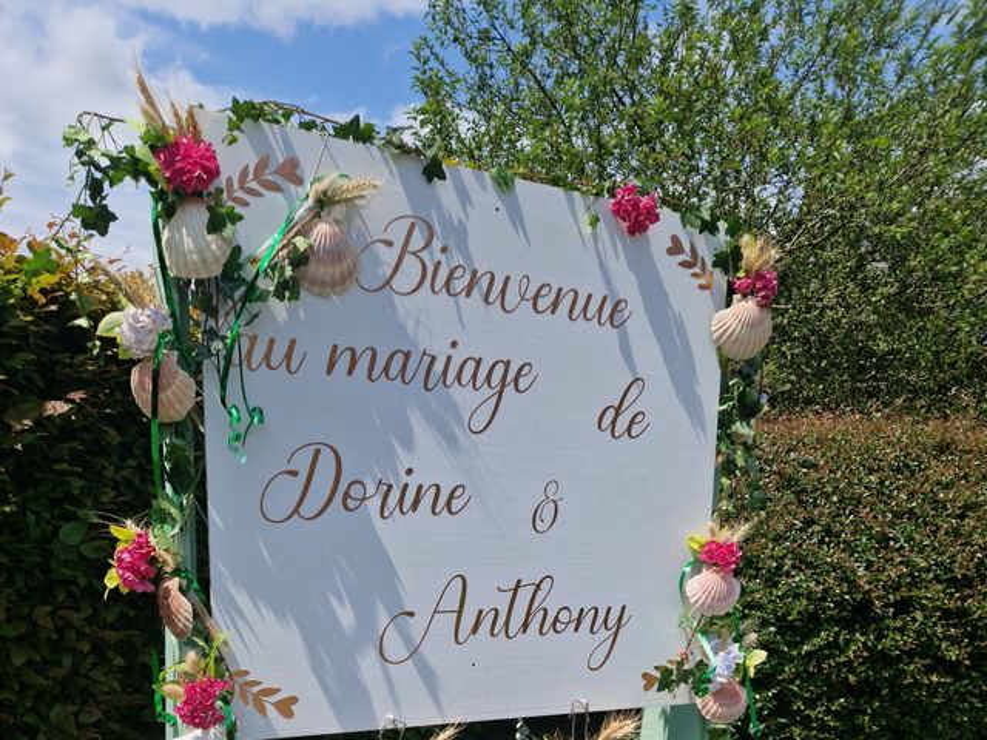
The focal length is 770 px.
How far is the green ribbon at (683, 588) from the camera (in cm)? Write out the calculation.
Edge pixels: (694, 558), (684, 609)
True span ≈ 15.3 cm
Apparent span = √((694 − 684)² + (609 − 558)²) = 52 px
Distance from the camera = focal length × true span / apparent span = 770 × 15.3 / 52 = 226.6 cm
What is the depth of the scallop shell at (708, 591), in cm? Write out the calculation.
Edge pixels: (683, 591), (740, 591)
True span ≈ 16.1 cm
Apparent span = 740 − 683 = 57 px
Distance from the camera = focal length × true span / apparent span = 770 × 16.1 / 57 = 217.5 cm
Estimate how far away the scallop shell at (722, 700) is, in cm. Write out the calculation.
Edge pixels: (703, 717), (744, 689)
True span ≈ 14.6 cm
Apparent span = √((744 − 703)² + (717 − 689)²) = 50 px
Distance from the camera = focal length × true span / apparent span = 770 × 14.6 / 50 = 224.8 cm
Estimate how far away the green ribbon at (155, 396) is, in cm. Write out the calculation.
Edge pixels: (160, 334), (156, 499)
True span ≈ 37.6 cm
Apparent span = √((160 − 156)² + (499 − 334)²) = 165 px
Distance from the camera = focal length × true span / apparent span = 770 × 37.6 / 165 = 175.5 cm
